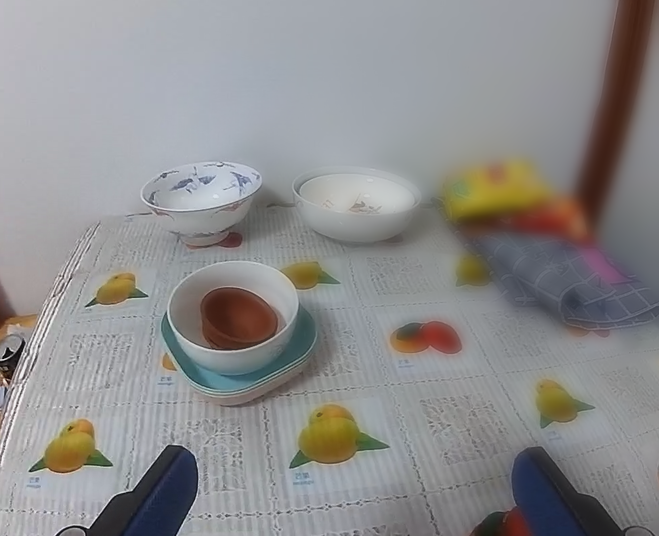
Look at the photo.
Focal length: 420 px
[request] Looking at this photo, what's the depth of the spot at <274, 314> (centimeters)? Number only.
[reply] 39.2
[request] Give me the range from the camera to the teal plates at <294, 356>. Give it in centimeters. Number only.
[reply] 37.9
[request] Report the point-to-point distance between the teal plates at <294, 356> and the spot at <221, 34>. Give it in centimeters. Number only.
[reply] 50.6
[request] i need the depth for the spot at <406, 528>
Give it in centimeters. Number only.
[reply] 27.0
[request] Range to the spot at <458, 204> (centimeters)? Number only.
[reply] 66.4
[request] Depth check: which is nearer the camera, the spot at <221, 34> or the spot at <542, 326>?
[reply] spot at <542, 326>
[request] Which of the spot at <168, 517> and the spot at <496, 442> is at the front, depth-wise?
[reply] spot at <168, 517>
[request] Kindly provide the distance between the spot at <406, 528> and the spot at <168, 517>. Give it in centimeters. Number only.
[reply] 25.2
